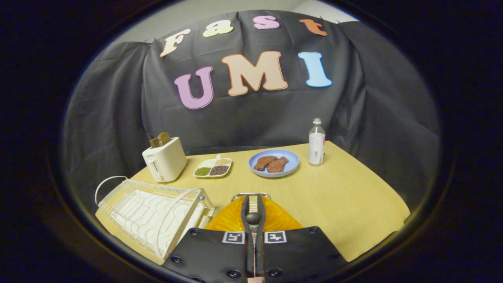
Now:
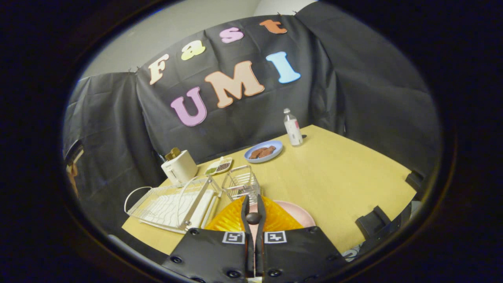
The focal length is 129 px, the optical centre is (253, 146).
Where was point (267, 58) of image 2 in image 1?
[299, 55]
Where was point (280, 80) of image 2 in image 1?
[308, 82]
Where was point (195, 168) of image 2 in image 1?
[184, 160]
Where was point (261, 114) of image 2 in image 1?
[275, 114]
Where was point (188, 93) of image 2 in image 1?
[198, 72]
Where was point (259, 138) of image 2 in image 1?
[267, 141]
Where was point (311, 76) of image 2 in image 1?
[342, 87]
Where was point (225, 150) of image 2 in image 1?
[223, 144]
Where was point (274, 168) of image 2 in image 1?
[285, 190]
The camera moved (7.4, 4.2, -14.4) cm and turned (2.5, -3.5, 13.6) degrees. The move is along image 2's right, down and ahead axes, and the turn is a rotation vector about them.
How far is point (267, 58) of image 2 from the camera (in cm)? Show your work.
Same point in image 1: (299, 55)
Lens distortion: too large to triangulate
Depth ~ 75.7 cm
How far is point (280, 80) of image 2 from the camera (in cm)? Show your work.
Same point in image 1: (308, 82)
Lens distortion: too large to triangulate
Depth ~ 81.1 cm
